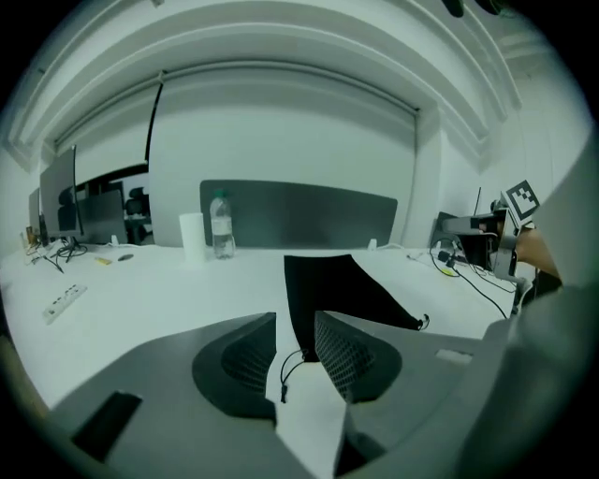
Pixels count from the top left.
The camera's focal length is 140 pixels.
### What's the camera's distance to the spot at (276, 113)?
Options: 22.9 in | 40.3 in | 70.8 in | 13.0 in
22.9 in

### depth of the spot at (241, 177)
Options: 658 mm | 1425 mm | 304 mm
658 mm

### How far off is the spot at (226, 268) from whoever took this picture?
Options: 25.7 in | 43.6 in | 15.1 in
15.1 in

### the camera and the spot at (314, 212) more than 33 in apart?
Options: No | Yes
No

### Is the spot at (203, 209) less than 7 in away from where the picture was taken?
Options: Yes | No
No

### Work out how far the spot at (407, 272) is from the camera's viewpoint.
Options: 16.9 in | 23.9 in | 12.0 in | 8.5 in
16.9 in

